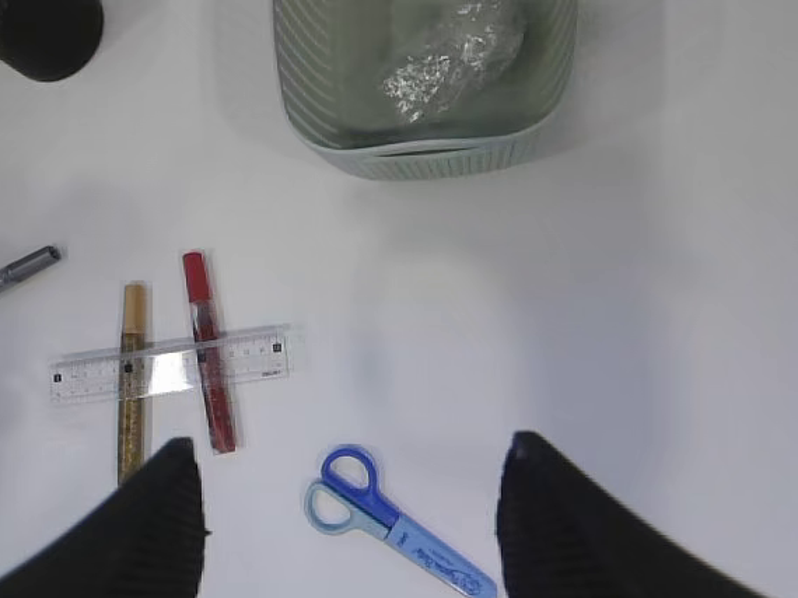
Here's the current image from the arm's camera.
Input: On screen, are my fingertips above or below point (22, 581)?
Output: above
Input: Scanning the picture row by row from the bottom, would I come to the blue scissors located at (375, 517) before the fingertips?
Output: yes
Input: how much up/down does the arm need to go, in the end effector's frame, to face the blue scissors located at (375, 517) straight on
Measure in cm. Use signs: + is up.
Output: -20.7
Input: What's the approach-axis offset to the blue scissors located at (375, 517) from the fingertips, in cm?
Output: 21.9
